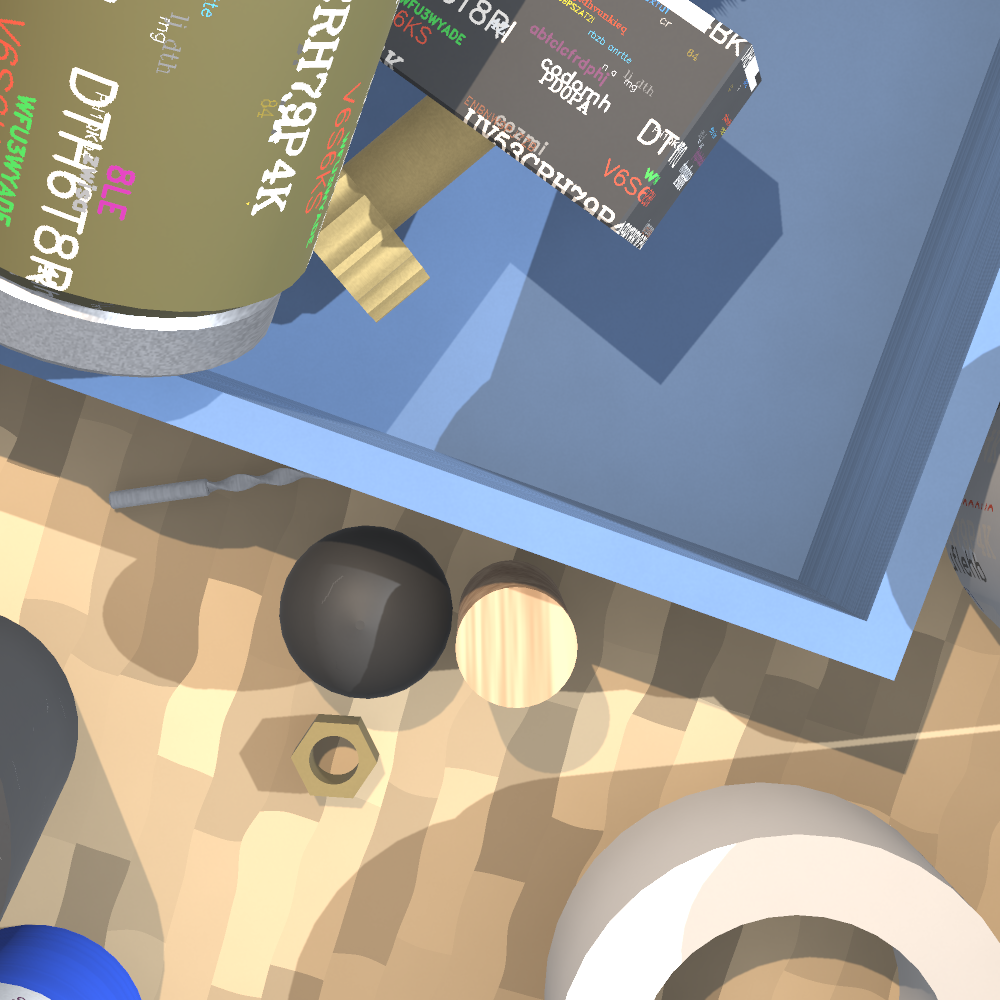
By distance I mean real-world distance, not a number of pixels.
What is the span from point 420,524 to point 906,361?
12.9 centimetres

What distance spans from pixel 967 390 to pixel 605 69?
0.102 m

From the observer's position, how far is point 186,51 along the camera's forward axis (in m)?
0.260

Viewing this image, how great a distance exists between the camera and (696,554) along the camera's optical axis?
1.164 ft

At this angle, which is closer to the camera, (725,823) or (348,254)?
(348,254)

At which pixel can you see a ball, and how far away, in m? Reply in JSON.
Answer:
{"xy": [366, 612], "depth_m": 0.363}

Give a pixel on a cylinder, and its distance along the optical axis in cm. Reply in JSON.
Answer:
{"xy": [514, 635], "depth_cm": 35.1}

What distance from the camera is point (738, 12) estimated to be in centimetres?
39.3

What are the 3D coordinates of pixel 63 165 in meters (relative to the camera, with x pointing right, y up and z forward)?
(-0.076, 0.059, 0.271)

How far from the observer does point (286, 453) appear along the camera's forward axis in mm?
328

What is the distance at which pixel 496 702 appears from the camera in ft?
1.156

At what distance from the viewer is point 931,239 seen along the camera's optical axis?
391 millimetres

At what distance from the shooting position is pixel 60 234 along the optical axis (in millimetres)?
279

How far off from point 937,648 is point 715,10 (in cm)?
17.5

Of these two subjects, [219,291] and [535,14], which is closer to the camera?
[219,291]

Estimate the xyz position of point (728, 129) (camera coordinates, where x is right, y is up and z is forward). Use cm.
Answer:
(5.8, 9.5, 39.5)

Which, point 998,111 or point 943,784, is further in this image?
point 943,784

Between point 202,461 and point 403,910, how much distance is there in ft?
0.427

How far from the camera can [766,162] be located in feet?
1.300
